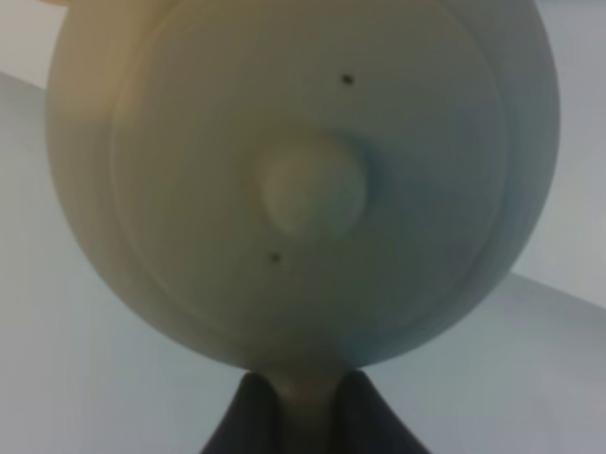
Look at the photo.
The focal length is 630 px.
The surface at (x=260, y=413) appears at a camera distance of 9.9 centimeters.
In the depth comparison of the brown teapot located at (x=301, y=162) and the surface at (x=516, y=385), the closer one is the brown teapot located at (x=301, y=162).
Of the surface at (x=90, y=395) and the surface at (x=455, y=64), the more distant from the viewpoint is the surface at (x=90, y=395).
